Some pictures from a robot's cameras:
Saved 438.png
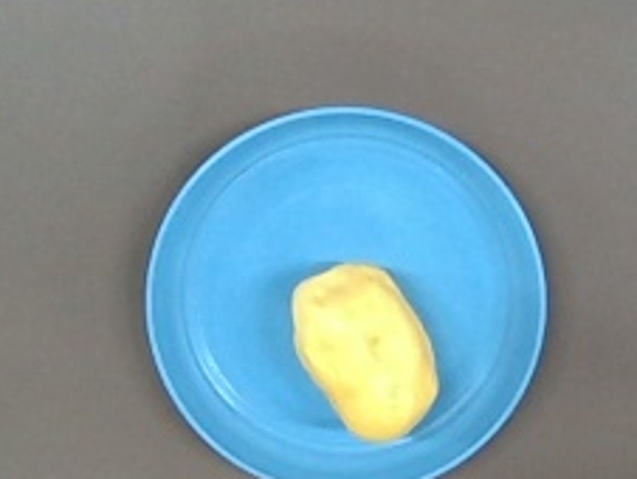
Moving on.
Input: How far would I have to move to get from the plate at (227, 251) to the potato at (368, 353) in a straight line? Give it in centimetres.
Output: 9.4 centimeters
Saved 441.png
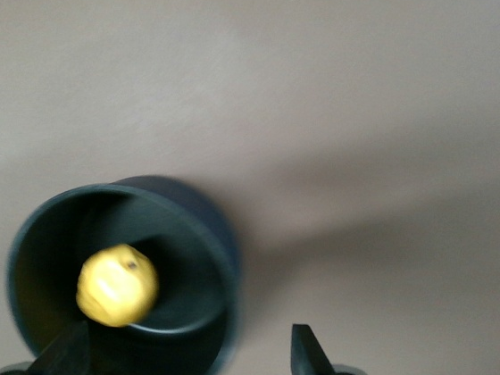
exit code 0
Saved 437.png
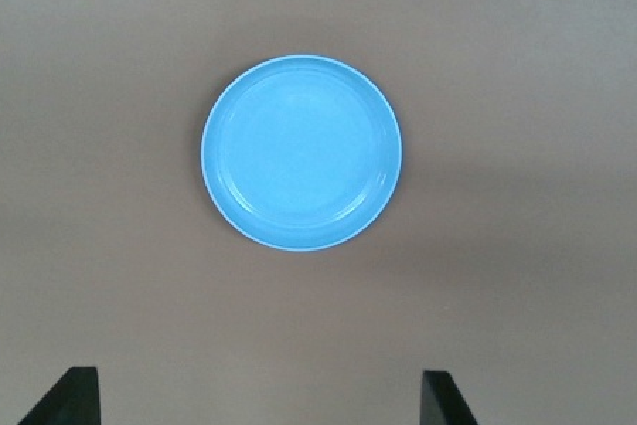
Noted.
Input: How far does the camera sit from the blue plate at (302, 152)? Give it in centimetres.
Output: 55.5 centimeters
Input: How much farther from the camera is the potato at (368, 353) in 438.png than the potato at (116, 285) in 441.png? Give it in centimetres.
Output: 24.2 centimeters
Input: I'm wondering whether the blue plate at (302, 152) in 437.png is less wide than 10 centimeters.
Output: no
